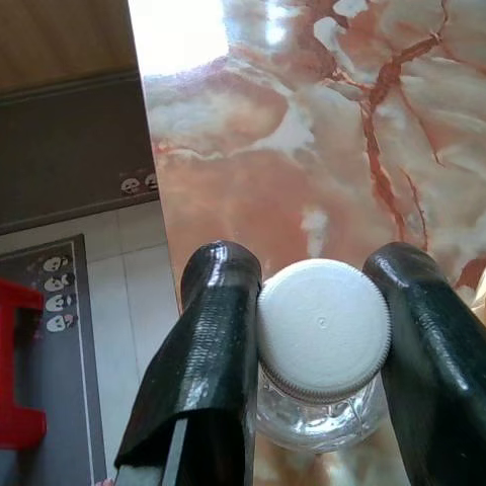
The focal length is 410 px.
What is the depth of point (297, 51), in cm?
31.3
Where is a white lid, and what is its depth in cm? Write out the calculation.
Pixel: (323, 314)
Opposite edges: (324, 259), (324, 401)
Size in pixels = 401 − 259 = 142 px
Real size ≈ 2.8 cm
Depth = focal length × real size / size in pixels = 410 × 2.8 / 142 = 8.1 cm
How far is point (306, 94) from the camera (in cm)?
29.3
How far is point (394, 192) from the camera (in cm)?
25.6
